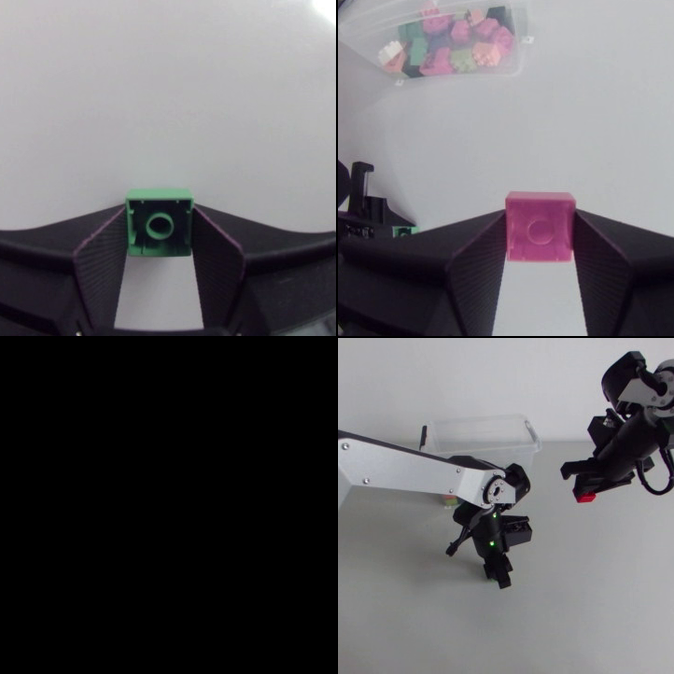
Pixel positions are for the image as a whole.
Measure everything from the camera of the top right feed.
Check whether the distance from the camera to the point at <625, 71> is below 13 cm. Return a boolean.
false
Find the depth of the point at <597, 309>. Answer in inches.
2.6 in
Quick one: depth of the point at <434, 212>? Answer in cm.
29.5 cm
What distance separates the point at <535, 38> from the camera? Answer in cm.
31.5 cm
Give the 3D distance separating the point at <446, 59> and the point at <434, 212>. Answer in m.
0.207 m
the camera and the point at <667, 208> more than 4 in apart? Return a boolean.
true
